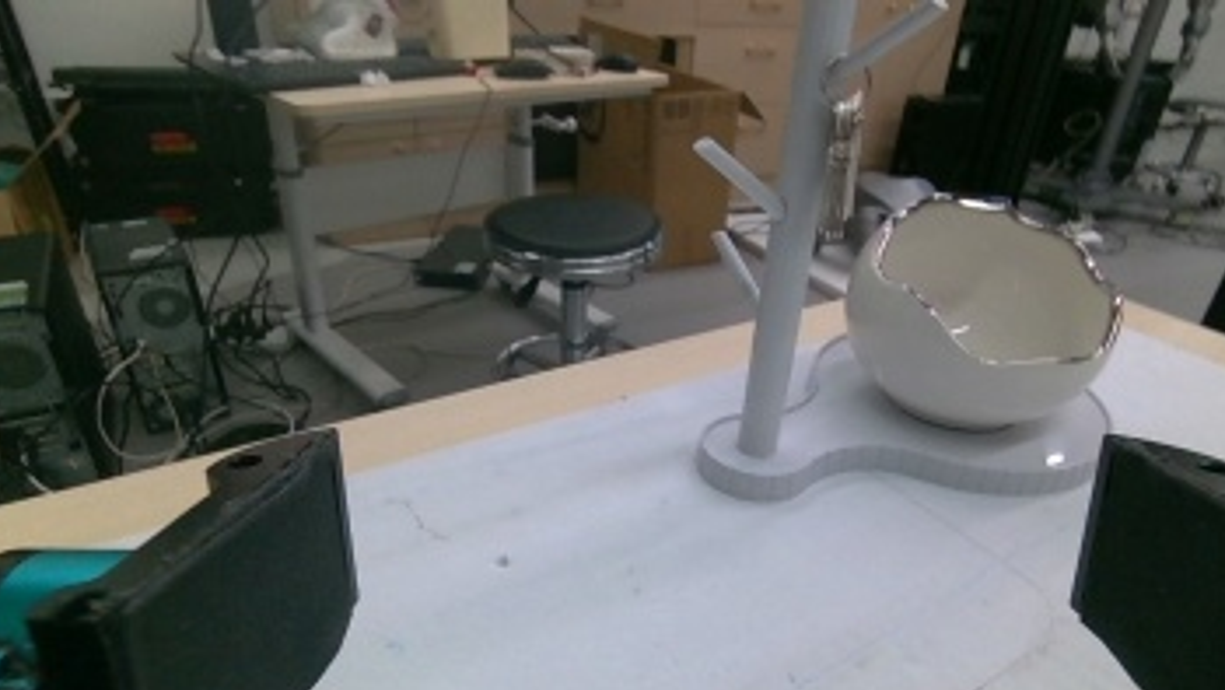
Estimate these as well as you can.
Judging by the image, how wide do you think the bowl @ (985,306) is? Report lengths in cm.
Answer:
13
